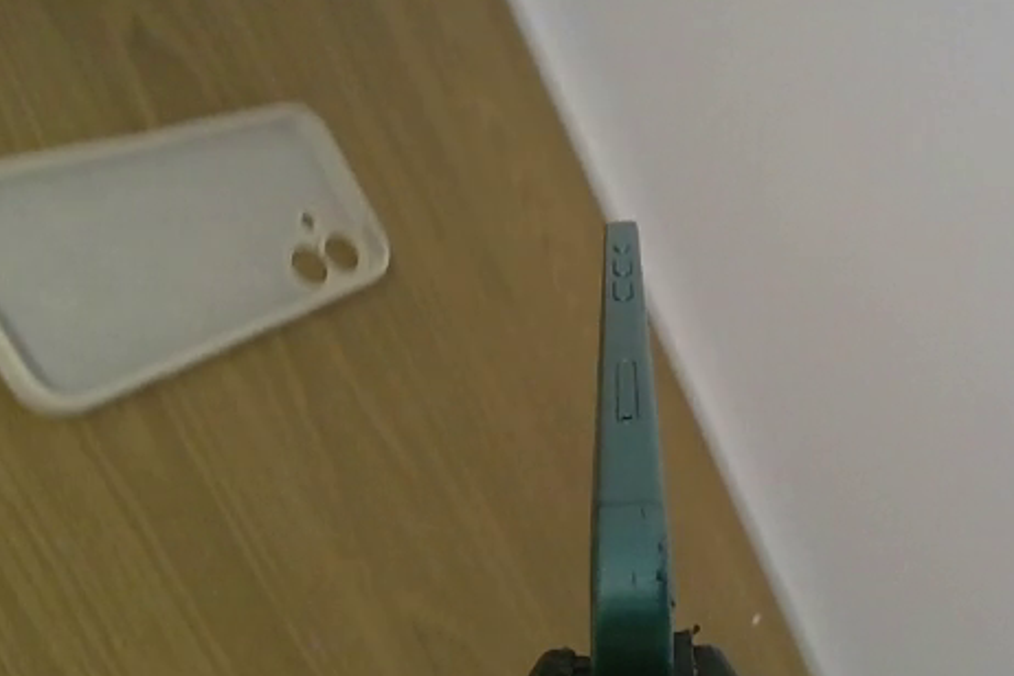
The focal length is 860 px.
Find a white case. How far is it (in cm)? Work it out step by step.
Pixel: (108, 264)
Opposite edges: (109, 141), (202, 358)
Size in the image = sqrt((202 - 109)^2 + (358 - 141)^2) = 236 px
Actual size: about 7.9 cm
Distance from the camera = focal length * actual size / size in the image = 860 * 7.9 / 236 = 28.8 cm
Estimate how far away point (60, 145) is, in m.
0.28
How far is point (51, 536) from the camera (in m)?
0.25
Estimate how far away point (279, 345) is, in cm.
32.3
